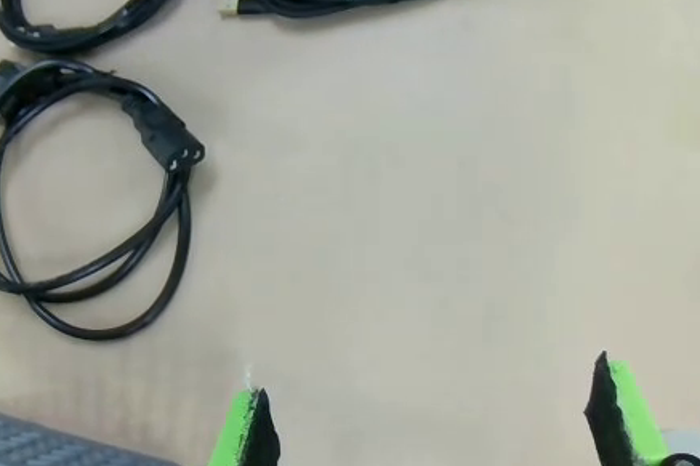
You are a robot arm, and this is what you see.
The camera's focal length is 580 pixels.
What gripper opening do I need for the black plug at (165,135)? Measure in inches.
About 0.9 inches
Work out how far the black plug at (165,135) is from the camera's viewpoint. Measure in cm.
About 29.0 centimetres
